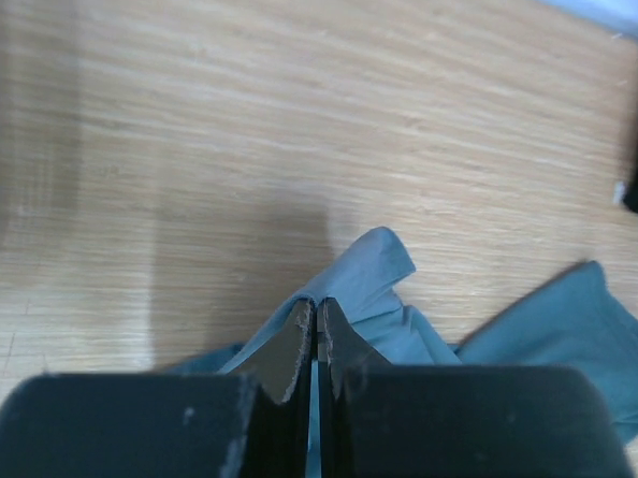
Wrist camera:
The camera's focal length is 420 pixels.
- For the log: distance between point (x=238, y=246) and point (x=517, y=305) (centimeters)?
= 31.2
- Is point (x=154, y=121) less than 50 centimetres from the camera? Yes or no?
= yes
- What's the depth of point (x=238, y=246) in this frame (centimeters)?
= 34.6
- Of point (x=286, y=260) and point (x=114, y=306), which one is farther from the camera?
= point (x=286, y=260)
- Find which of point (x=234, y=275) and point (x=615, y=236) lies farther from the camera.
= point (x=615, y=236)
- Find the distance between point (x=517, y=305) and the camera. Measure in centimeters.
= 45.7
- Say how far point (x=154, y=121) is from point (x=114, y=306). Measure in centimeters.
= 14.1
- how far away is point (x=286, y=260) from point (x=615, y=236)
Measure in centimeters.
= 43.3
